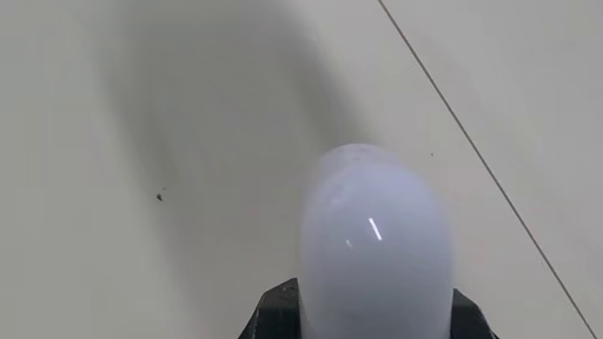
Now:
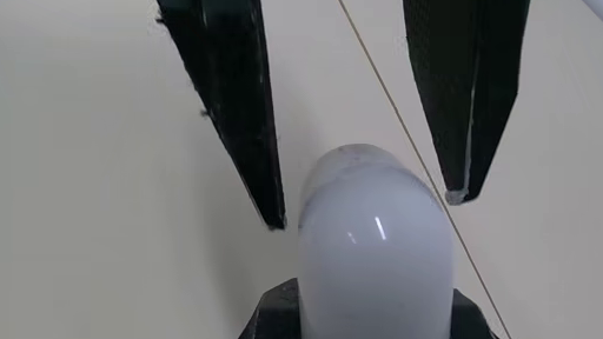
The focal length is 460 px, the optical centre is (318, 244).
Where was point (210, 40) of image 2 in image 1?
moved
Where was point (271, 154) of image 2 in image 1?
moved
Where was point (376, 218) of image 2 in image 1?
moved
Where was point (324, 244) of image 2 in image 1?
moved
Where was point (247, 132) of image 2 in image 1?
moved
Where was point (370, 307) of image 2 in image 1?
moved
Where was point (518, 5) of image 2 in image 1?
moved
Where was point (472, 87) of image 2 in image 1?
moved
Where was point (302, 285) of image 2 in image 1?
on the gripper
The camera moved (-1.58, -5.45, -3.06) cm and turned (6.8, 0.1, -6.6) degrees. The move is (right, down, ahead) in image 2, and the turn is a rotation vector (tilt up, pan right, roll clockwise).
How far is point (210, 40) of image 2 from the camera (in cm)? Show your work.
In image 1: it moved, so can't triangulate
Depth by eye: about 6.5 cm
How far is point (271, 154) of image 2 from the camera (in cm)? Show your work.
In image 1: it moved, so can't triangulate
Depth by eye: about 7.5 cm
